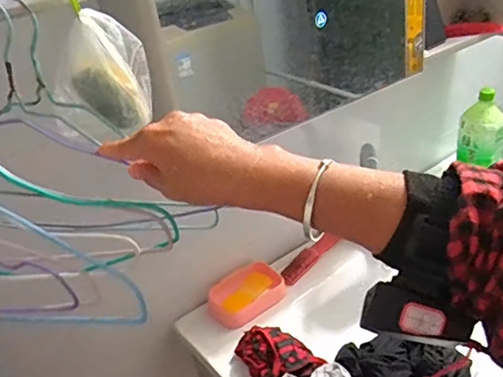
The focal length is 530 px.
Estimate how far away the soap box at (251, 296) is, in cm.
91.0
